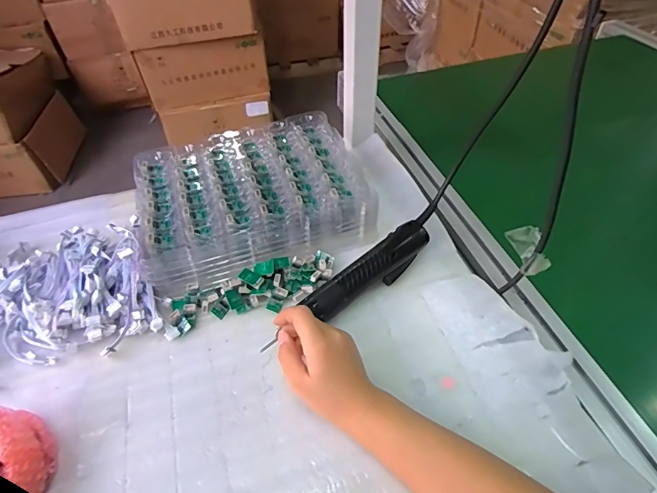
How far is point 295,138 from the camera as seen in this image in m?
0.593

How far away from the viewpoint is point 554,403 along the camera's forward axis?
1.276ft

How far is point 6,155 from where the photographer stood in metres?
1.780

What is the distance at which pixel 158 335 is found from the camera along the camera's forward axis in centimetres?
44.7

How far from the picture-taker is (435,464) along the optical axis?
32.4 cm

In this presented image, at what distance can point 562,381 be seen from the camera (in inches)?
15.76

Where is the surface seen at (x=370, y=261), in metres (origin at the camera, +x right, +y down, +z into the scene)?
(0.046, 0.016, 0.473)

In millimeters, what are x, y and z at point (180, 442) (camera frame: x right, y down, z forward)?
(-135, 178, 370)

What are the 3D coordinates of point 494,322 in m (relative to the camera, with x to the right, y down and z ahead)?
(0.169, 0.078, 0.439)

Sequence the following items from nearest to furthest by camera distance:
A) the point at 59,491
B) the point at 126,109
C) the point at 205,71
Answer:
the point at 59,491 < the point at 205,71 < the point at 126,109

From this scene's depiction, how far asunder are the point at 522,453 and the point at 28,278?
550 mm

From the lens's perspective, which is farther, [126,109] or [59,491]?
[126,109]

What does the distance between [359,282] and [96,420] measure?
0.295m

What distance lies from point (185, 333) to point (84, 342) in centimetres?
10.8

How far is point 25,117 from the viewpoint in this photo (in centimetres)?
189.8

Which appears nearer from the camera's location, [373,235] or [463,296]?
[463,296]

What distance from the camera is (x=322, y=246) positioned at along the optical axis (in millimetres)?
515

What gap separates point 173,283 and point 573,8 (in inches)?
61.32

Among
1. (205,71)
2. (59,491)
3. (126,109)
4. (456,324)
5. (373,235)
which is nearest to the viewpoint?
(59,491)

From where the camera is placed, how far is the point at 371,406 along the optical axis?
1.136 ft

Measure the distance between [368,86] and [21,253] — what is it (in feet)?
1.766

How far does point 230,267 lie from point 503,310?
0.302m
